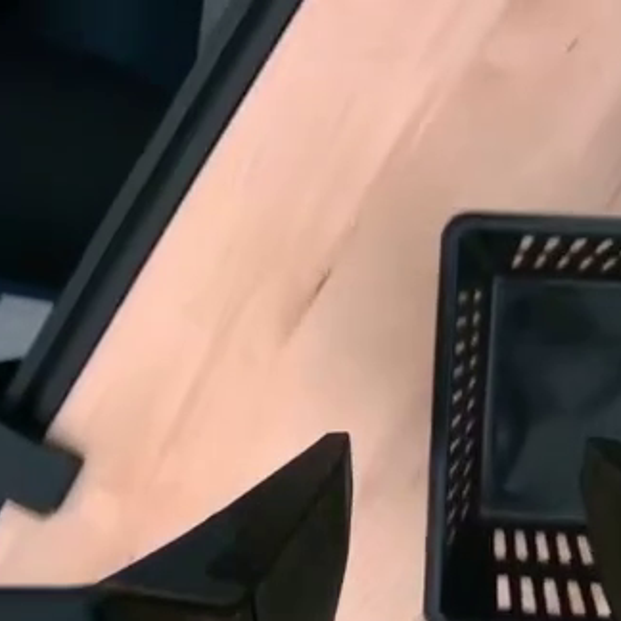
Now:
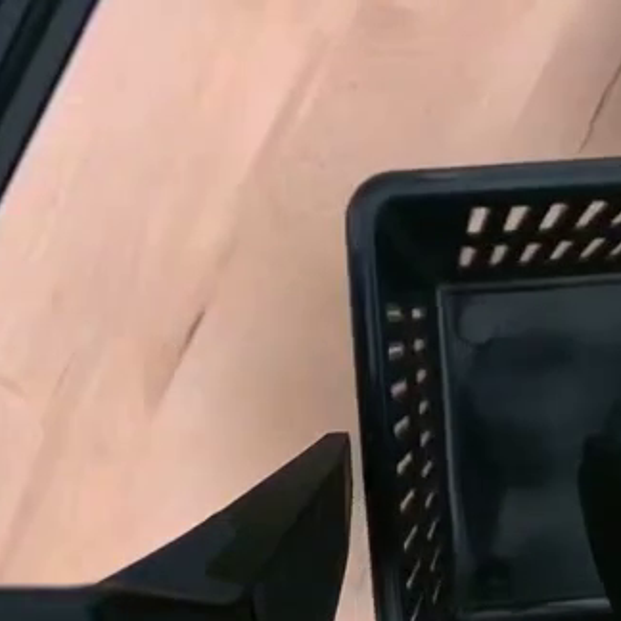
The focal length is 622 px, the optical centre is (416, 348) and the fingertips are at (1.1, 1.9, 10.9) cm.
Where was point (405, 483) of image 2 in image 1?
[456, 410]
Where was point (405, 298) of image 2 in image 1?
[471, 286]
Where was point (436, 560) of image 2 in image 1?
[468, 468]
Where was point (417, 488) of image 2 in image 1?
[463, 414]
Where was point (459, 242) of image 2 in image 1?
[513, 252]
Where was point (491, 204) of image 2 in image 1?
[538, 234]
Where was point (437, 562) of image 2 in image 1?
[470, 469]
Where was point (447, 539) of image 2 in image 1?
[478, 454]
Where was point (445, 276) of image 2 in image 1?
[501, 272]
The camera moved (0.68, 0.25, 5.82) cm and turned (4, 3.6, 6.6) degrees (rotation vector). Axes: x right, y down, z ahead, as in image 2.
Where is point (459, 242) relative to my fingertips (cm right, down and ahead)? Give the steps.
Same point in image 1: (513, 252)
Lens distortion: small
Corrected for the turn = (513, 252) rotated by (-4, -3.6, -6.6) degrees = (464, 288)
Parallax in y = 288 - 242 = 46 px
Pixels from centre = 288 - 348 = -60 px
Depth = (focal length * move down - pixels from centre * move ahead) / parallax = (622 * 0.25 - (-60) * 5.82) / 46 = (155.5 - (-349.2)) / 46 = 504.7 / 46 = 11.0 cm
Right of the camera = (x - centre x) * depth / focal length = (459 - 416) * 11.0 / 622 = 0.8 cm
Down from the camera = (y - centre y) * depth / focal length = (242 - 348) * 11.0 / 622 = -1.9 cm
Offset = (right, down, depth) - fingertips = (0.8, -1.9, 11.0) - (1.1, 1.9, 10.9) = (-0.3, -3.8, 0.1) cm
Between the fingers? no
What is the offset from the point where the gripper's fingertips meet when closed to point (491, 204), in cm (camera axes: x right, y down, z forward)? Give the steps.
Same point in image 1: (538, 234)
Lens distortion: small
Corrected for the turn = (538, 234) rotated by (-4, -3.6, -6.6) degrees = (486, 268)
Parallax in y = 268 - 204 = 64 px
Pixels from centre = 268 - 348 = -80 px
Depth = (focal length * move down - pixels from centre * move ahead) / parallax = (622 * 0.25 - (-80) * 5.82) / 64 = (155.5 - (-465.6)) / 64 = 621.1 / 64 = 9.7 cm
Right of the camera = (x - centre x) * depth / focal length = (491 - 416) * 9.7 / 622 = 1.2 cm
Down from the camera = (y - centre y) * depth / focal length = (204 - 348) * 9.7 / 622 = -2.2 cm
Offset = (right, down, depth) - fingertips = (1.2, -2.2, 9.7) - (1.1, 1.9, 10.9) = (0.1, -4.1, -1.2) cm
Between the fingers? no
